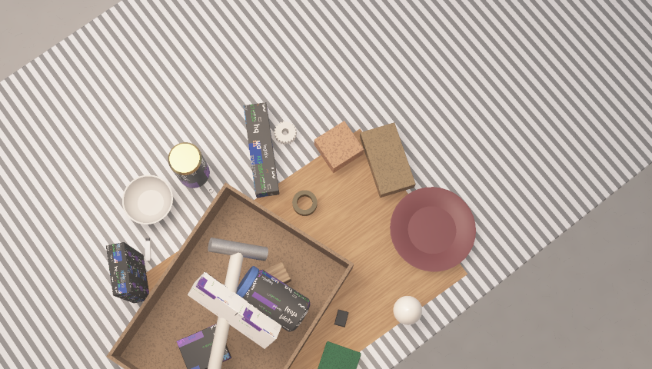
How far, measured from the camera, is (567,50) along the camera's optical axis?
5.772 ft

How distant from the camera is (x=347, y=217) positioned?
1674mm

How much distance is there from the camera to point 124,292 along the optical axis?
1.469 metres

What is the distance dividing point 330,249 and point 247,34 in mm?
516

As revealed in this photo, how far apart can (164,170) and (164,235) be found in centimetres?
13.7

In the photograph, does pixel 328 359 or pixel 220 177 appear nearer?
pixel 328 359

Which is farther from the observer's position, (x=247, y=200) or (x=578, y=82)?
(x=578, y=82)

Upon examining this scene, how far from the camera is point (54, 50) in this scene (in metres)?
1.753

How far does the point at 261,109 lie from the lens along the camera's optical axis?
5.527 ft

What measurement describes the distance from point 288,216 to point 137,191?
1.033 feet

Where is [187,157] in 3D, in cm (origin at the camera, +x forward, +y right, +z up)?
(157.5, -26.8, 5.3)

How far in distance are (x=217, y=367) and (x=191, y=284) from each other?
0.641 feet

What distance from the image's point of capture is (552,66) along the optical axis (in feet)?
5.744

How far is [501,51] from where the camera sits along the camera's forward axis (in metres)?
1.758

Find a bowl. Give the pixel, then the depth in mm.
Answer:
(147,199), 1676 mm

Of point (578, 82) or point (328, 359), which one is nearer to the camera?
point (328, 359)

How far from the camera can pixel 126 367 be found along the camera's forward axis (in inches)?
60.25

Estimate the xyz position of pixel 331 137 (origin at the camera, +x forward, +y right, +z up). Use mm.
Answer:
(1668, 12, 97)

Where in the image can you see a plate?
(433, 229)
